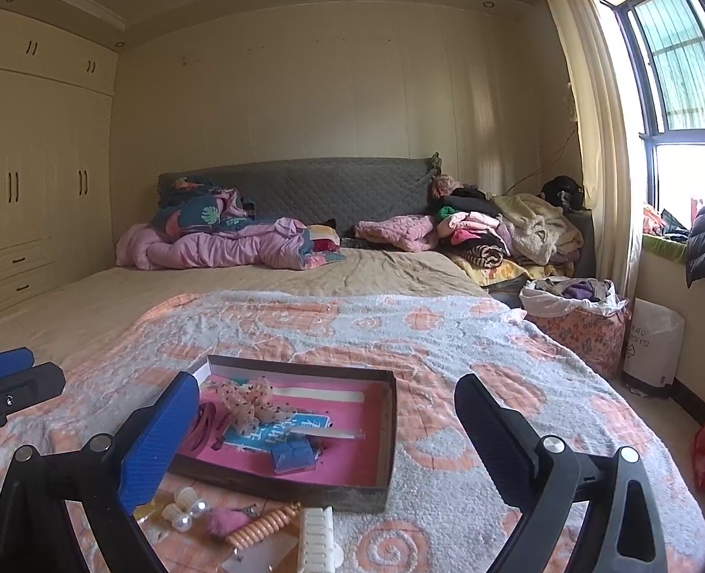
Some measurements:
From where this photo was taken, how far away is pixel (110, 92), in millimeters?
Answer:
Maybe 1941 millimeters.
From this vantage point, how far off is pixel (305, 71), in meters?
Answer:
2.056 meters.
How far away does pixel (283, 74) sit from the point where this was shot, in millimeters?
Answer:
That's 2057 millimeters.
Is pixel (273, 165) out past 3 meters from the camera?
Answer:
No.
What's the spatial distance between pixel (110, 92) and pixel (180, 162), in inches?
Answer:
Close to 49.4 inches.
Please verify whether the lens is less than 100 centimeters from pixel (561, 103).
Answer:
No.
